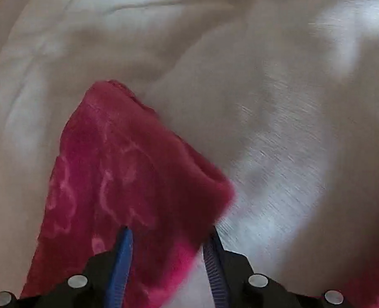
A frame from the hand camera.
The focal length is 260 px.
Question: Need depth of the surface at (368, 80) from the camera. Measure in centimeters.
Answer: 9.4 cm

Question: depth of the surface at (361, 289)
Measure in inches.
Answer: 3.2 in

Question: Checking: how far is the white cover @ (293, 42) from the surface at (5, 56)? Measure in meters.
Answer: 0.386 m

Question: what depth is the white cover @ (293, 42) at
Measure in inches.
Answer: 4.8 in

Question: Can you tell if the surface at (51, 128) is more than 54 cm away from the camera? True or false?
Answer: false

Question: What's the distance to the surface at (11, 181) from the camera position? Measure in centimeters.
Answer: 27.2 cm

